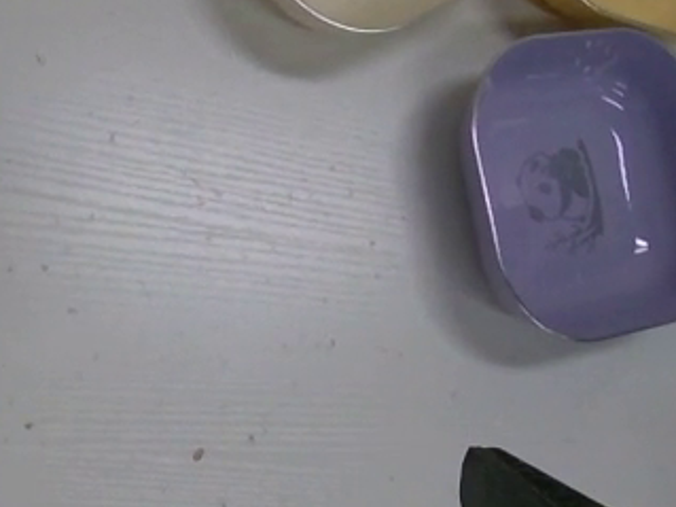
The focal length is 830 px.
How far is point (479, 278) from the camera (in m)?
0.398
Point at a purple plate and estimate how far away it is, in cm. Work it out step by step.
Pixel: (590, 160)
Endpoints: (561, 34), (624, 333)
Span in pixels = √((624 − 561)² + (333 − 34)²) = 306 px
Physical span ≈ 14.5 cm
Depth = focal length × physical span / span in pixels = 830 × 14.5 / 306 = 39.3 cm
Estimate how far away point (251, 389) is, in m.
0.355
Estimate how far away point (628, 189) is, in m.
0.431
